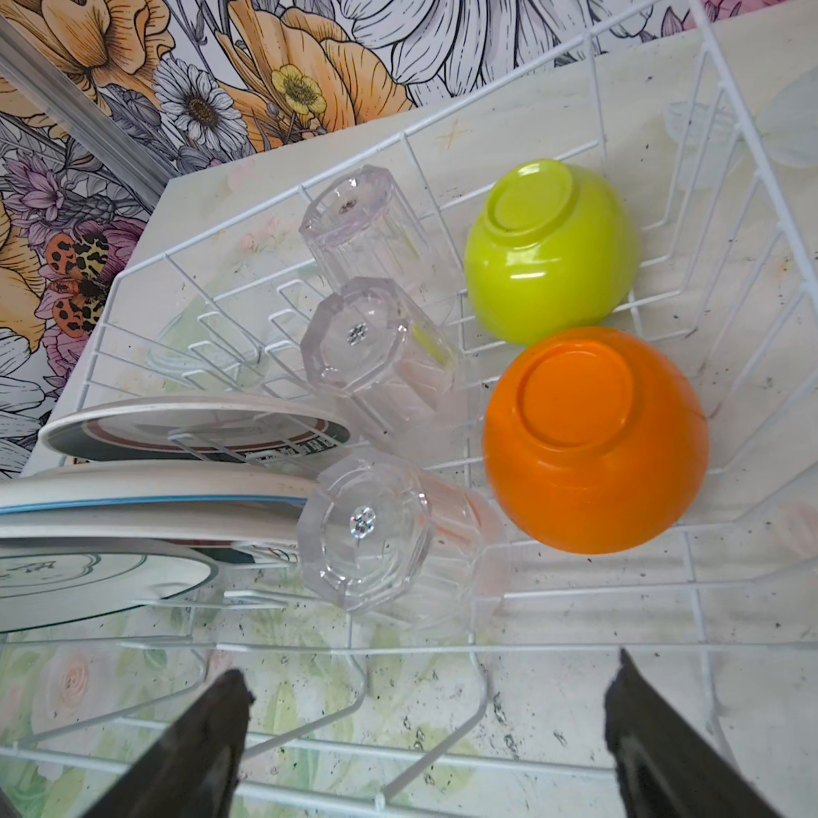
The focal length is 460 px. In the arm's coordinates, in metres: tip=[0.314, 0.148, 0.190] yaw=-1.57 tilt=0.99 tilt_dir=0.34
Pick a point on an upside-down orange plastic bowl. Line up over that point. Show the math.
Upside-down orange plastic bowl: at (591, 437)
Spot straight below the gripper: (578, 672)
Offset right in the image ≈ 0.032 m
Offset up in the image ≈ 0.087 m
Image right, in the arm's axes = (cos(yaw), sin(yaw)) = (cos(-1.57), sin(-1.57)) = (0.001, -1.000)
Image up, in the arm's axes = (-sin(yaw), cos(yaw)) = (1.000, 0.001)
Move = offset right * image right + offset up * image up = 0.032 * (0.001, -1.000) + 0.087 * (1.000, 0.001) = (0.087, -0.032) m
Target = tip + move = (0.314, 0.148) + (0.087, -0.032) = (0.401, 0.116) m
Length of the move = sqrt(0.087^2 + (-0.032)^2) = 0.093 m
Lined up to begin with (within 0.02 m)? 0.093 >= 0.02, so no
